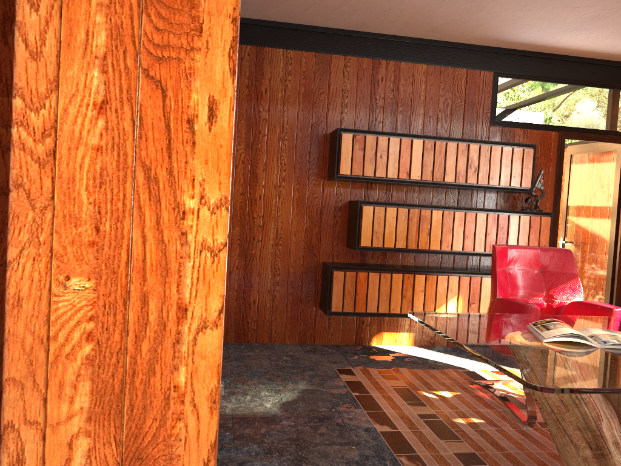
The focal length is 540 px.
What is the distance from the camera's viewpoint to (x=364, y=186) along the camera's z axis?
14.6 feet

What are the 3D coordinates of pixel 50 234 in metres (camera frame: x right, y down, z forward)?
(-0.41, 0.00, 0.84)

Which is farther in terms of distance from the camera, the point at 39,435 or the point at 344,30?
the point at 344,30

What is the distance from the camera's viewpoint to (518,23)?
3.99 metres

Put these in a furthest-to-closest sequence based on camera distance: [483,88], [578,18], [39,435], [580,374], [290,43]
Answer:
[483,88]
[290,43]
[578,18]
[580,374]
[39,435]

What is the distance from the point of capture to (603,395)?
7.04 feet

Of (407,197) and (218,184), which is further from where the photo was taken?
(407,197)

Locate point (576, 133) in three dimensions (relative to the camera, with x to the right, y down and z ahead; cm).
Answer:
(234, -87, 474)

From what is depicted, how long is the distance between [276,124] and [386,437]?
258 centimetres

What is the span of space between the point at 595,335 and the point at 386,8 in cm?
266

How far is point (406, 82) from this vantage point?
4469 mm

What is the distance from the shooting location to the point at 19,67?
82cm

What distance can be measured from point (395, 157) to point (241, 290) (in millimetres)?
1609

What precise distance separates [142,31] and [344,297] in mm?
3444

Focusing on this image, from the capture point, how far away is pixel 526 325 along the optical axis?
2486 mm

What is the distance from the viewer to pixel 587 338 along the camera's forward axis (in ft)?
7.29

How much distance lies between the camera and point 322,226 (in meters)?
4.42

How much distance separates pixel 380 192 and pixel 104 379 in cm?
378

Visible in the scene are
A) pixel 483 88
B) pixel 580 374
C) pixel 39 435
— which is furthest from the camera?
pixel 483 88

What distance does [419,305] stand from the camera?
4.25m

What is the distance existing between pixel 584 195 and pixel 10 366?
18.0 feet

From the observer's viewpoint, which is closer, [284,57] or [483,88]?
[284,57]

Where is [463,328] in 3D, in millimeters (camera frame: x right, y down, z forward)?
(661, 414, 2332)
